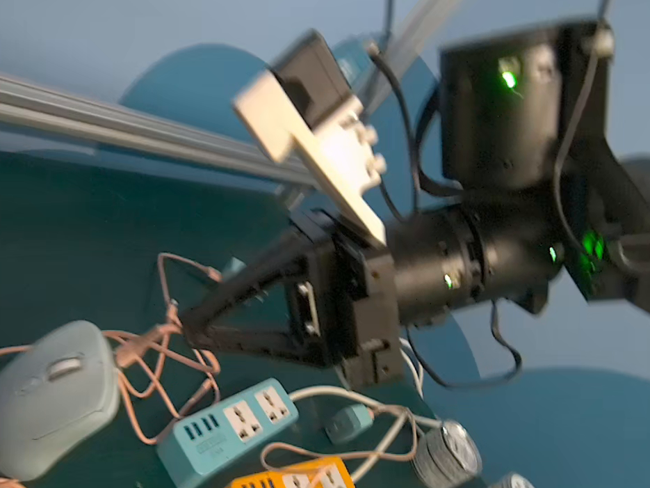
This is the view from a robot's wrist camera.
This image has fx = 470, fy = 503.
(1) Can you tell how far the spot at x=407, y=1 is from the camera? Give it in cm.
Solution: 75.4
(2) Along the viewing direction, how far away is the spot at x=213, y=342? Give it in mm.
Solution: 224
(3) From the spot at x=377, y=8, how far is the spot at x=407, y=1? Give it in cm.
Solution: 5.8
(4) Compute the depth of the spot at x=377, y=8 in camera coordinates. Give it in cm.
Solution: 72.4
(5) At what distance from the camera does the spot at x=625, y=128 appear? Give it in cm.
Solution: 67.4
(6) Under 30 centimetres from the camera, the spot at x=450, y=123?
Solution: Yes
